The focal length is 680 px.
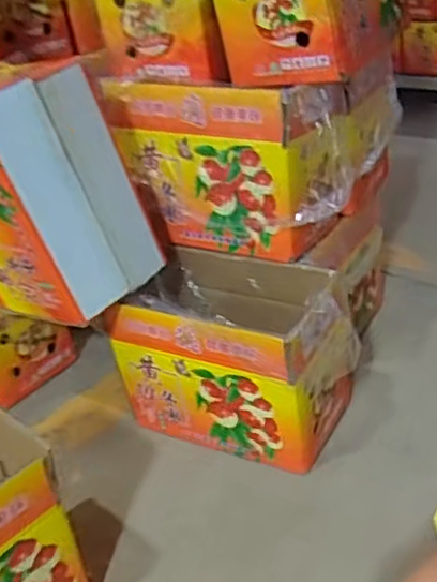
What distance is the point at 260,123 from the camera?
40.31 inches

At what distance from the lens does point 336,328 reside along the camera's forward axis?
1.06m

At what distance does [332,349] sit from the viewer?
3.410 feet

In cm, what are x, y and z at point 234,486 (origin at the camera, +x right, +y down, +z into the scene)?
(2.8, 31.4, 109.4)

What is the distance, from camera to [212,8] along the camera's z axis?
40.50 inches

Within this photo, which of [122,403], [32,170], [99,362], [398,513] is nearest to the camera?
[32,170]

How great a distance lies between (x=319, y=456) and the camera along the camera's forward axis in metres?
1.09

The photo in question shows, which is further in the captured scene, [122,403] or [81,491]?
[122,403]

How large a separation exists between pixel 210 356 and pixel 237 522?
254 millimetres

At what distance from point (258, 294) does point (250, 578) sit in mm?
454

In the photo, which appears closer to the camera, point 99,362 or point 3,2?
point 3,2

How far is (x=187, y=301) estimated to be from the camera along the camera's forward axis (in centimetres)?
123.0

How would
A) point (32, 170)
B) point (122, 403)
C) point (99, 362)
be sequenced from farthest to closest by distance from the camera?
point (99, 362) > point (122, 403) > point (32, 170)

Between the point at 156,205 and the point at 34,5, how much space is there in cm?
47.7

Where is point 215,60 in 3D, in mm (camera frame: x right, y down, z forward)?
(0, -354, 1069)

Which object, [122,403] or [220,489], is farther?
[122,403]

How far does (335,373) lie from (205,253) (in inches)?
12.16

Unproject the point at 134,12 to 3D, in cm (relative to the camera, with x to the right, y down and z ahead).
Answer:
(-12.4, -42.7, 108.3)

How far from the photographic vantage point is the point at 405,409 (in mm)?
1208

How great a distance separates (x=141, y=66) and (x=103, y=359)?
0.63 meters

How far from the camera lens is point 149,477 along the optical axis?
1.11m

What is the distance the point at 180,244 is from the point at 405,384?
48.1 centimetres

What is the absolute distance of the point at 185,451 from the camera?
1.16 m
